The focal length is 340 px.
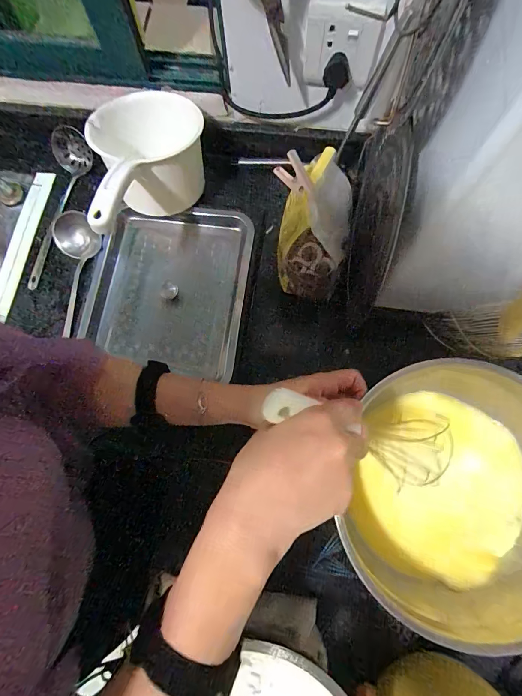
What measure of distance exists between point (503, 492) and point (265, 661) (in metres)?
0.341

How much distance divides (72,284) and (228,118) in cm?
37.0

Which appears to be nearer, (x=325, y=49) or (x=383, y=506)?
(x=383, y=506)

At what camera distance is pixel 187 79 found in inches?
21.12

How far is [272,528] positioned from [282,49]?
1.648 feet

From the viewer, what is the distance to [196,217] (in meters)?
0.560

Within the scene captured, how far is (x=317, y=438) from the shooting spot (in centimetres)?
22.2

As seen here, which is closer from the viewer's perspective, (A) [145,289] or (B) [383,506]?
(B) [383,506]

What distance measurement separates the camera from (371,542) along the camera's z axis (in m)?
0.384

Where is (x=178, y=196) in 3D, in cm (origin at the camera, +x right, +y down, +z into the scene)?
(-12.3, -22.8, 51.2)

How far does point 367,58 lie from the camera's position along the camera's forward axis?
434 mm

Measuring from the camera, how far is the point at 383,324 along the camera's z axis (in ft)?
1.567

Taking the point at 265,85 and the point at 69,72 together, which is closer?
the point at 265,85

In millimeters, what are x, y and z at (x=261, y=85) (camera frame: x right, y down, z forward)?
(1, -377, 489)

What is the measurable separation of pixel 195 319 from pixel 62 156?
375 mm

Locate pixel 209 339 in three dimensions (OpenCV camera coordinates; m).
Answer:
(-0.083, -0.014, 0.547)

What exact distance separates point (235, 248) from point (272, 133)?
19.1cm

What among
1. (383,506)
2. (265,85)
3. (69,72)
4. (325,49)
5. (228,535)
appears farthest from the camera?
(69,72)

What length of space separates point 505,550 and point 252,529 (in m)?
0.330

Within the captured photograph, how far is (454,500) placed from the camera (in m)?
0.387

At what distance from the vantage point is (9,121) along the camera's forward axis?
1.945ft

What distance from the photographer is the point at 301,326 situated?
0.526 metres

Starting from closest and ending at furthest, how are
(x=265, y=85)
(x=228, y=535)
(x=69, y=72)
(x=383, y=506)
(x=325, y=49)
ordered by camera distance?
1. (x=228, y=535)
2. (x=383, y=506)
3. (x=325, y=49)
4. (x=265, y=85)
5. (x=69, y=72)
